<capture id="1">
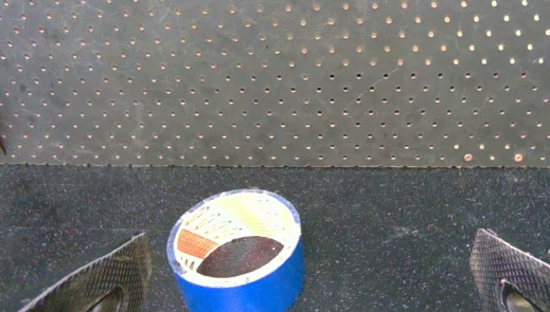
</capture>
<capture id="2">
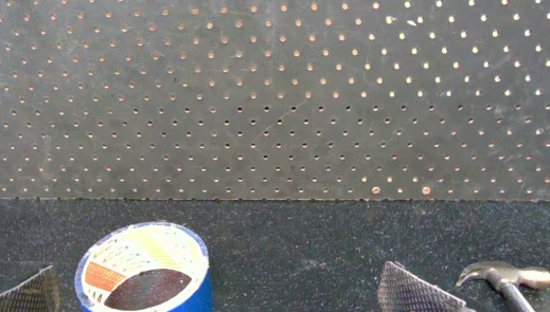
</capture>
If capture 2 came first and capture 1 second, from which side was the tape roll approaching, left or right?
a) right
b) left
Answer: b)
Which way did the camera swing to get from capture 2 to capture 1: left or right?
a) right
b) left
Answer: b)
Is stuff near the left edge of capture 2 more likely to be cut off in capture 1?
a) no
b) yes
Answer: a)
